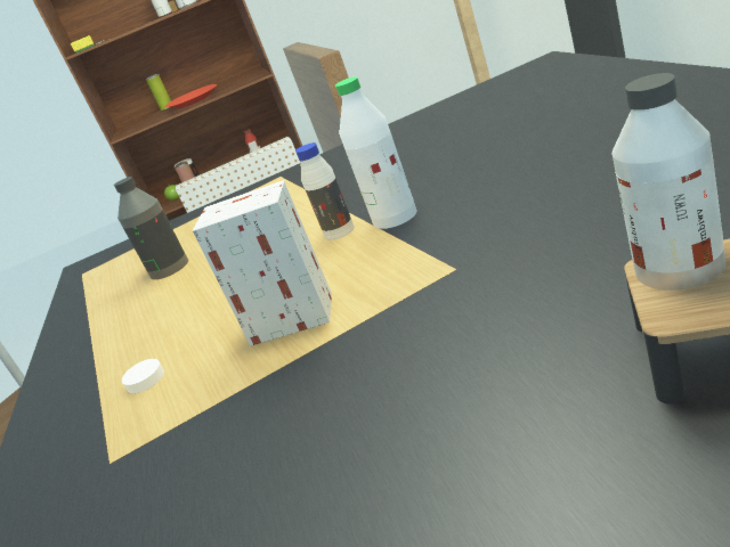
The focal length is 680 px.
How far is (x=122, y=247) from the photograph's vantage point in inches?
50.25

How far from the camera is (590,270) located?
66.9 cm

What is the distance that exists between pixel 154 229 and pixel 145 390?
340mm

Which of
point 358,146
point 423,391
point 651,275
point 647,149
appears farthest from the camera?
point 358,146

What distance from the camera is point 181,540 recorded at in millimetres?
529

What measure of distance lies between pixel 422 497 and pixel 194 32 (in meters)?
2.492

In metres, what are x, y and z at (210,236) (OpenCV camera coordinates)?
(-0.162, -0.039, 0.703)

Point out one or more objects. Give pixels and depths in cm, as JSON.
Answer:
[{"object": "bottle", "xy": [324, 194], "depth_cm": 92.1}, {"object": "box", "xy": [265, 263], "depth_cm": 71.8}, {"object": "cap", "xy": [143, 376], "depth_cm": 76.1}]

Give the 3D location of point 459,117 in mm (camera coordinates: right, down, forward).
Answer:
(172, -285, 1252)

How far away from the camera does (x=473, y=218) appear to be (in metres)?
0.860

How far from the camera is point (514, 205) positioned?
851 mm

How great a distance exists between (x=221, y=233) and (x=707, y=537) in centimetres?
50.0

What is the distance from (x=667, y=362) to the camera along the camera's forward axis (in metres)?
0.471

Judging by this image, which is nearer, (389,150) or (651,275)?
(651,275)

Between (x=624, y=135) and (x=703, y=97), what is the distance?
1.871 feet

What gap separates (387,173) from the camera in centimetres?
88.9

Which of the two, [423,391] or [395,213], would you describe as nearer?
[423,391]

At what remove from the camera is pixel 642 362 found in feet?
1.749
